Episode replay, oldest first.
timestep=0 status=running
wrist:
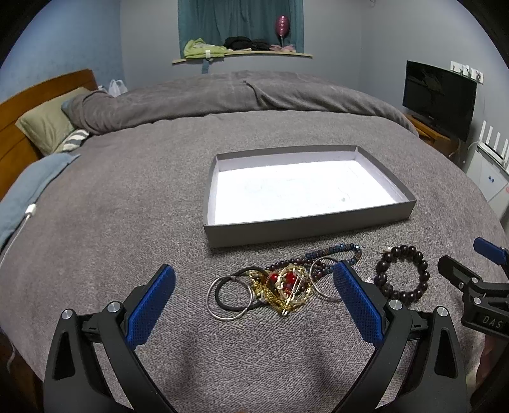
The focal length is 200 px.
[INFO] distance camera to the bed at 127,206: 30.2 cm
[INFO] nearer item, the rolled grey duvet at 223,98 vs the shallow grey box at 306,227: The shallow grey box
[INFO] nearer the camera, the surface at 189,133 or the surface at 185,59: The surface at 189,133
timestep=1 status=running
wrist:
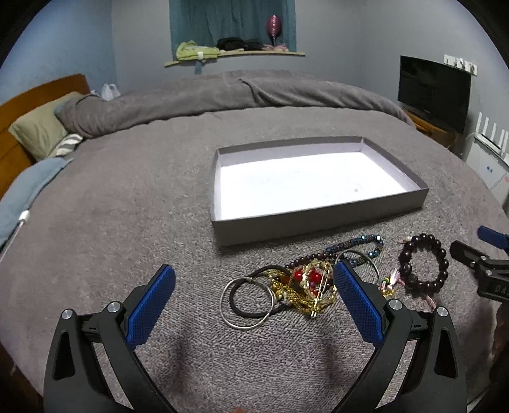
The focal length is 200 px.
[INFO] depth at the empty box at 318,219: 18.7 cm
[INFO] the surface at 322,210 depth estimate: 18.1 cm
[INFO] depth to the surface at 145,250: 20.2 cm
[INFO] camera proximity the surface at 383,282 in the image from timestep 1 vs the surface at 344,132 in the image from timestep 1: The surface at 383,282 in the image from timestep 1
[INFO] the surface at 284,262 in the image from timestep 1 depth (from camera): 17.9 cm
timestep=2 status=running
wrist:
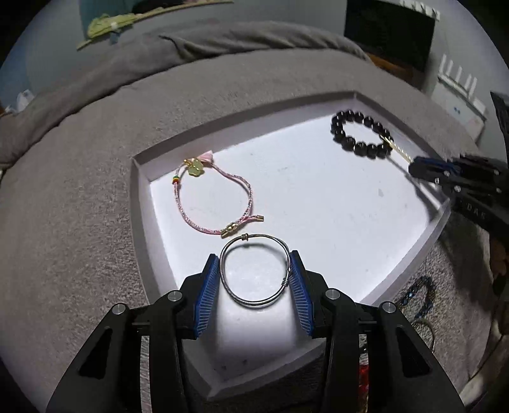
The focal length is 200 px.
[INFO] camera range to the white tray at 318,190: 16.2 cm
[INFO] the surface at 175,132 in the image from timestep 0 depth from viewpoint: 58.2 cm
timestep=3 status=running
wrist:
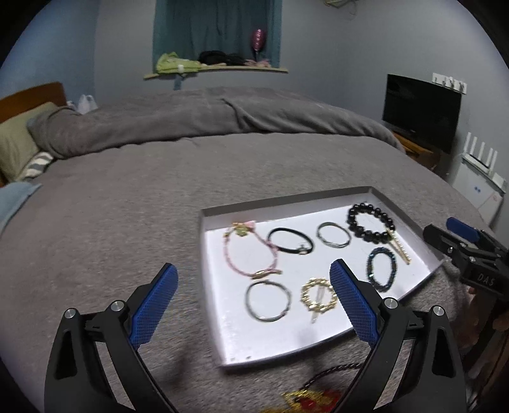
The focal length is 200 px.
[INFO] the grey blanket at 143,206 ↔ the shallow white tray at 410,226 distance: 44.8 cm
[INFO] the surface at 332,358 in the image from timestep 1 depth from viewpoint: 10.9 cm
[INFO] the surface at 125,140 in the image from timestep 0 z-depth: 60.4 cm
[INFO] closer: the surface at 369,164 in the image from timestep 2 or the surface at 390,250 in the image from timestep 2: The surface at 390,250 in the image from timestep 2
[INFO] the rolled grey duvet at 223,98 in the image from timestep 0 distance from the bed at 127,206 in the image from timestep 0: 61.6 cm
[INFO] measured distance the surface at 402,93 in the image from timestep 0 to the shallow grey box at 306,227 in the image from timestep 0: 207.4 cm
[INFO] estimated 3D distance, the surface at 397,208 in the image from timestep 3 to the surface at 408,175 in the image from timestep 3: 30.0 cm
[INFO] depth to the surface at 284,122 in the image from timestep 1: 53.2 cm
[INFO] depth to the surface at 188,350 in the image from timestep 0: 13.5 cm
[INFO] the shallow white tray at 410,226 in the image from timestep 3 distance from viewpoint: 23.0 cm
